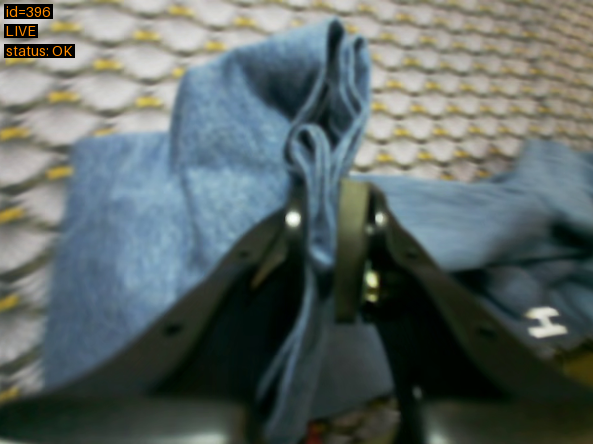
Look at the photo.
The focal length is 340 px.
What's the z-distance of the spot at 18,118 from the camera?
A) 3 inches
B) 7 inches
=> B) 7 inches
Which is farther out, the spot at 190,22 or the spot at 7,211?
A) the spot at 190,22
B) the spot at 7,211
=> A) the spot at 190,22
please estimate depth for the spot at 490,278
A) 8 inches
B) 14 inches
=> A) 8 inches
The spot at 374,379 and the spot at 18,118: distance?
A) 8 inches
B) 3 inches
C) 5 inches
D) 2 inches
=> A) 8 inches
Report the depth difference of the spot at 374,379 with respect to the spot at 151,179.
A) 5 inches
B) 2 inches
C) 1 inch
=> C) 1 inch
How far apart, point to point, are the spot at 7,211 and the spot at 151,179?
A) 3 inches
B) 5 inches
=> A) 3 inches
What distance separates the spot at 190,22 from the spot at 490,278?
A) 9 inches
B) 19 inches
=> A) 9 inches
